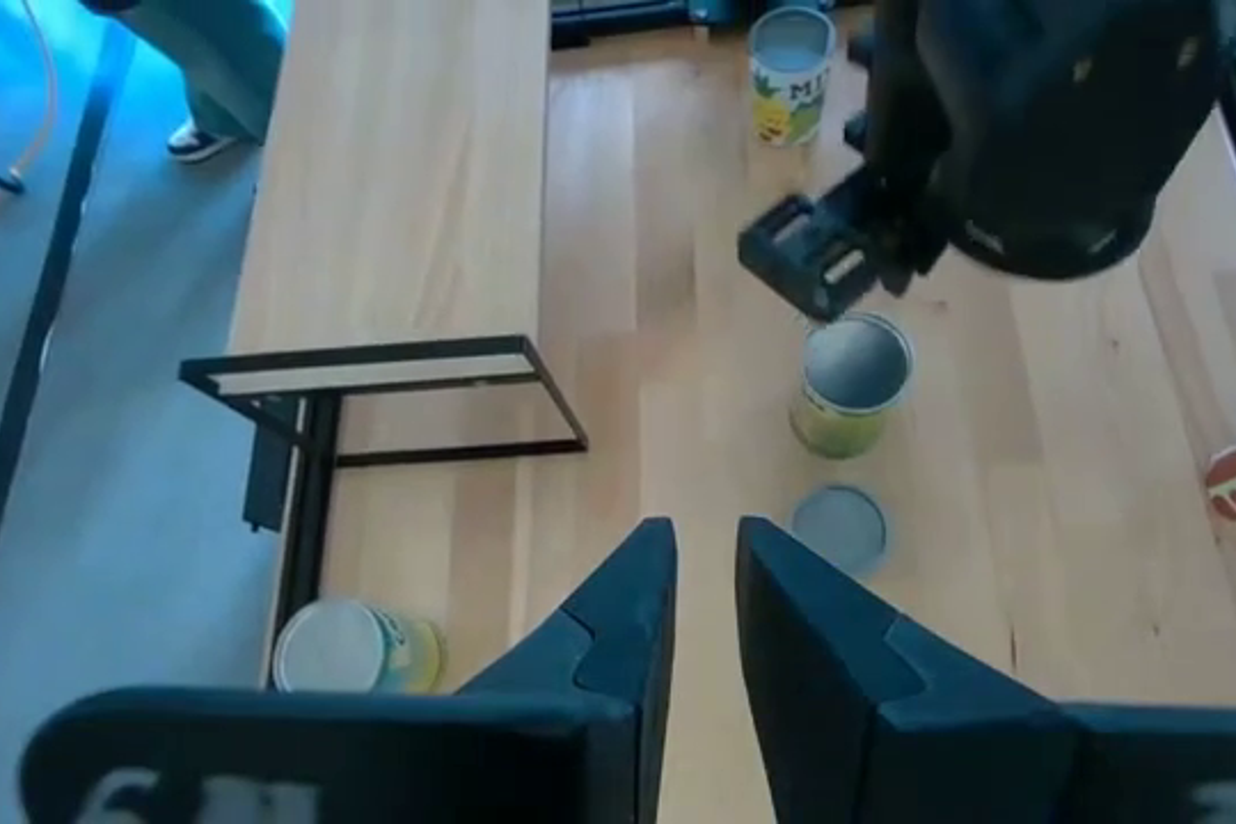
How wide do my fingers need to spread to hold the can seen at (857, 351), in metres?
Roughly 0.059m
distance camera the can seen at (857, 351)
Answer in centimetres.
Roughly 45.4cm
